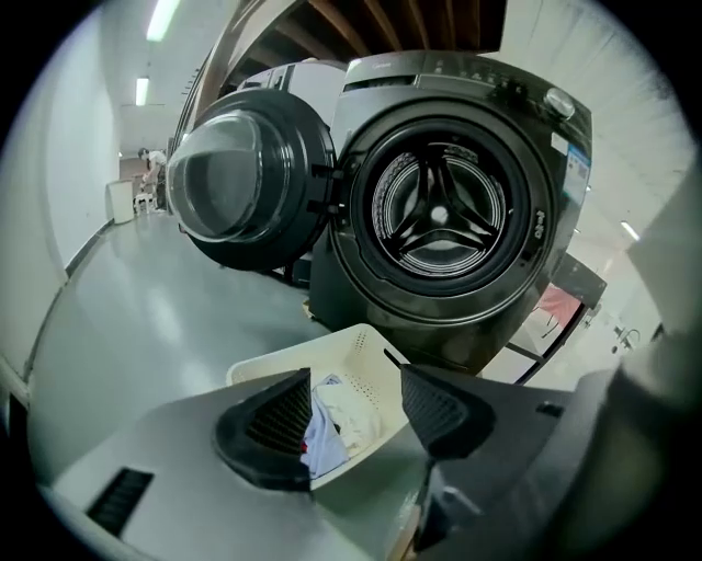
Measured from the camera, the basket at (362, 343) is 43.6 centimeters away.
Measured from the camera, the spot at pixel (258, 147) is 21.3 centimeters away.
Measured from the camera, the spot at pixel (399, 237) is 38.7 centimeters away.
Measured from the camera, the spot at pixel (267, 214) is 32.2 centimeters away.
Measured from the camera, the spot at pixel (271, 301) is 68.3 centimeters away.
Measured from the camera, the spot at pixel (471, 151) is 23.5 centimeters away.
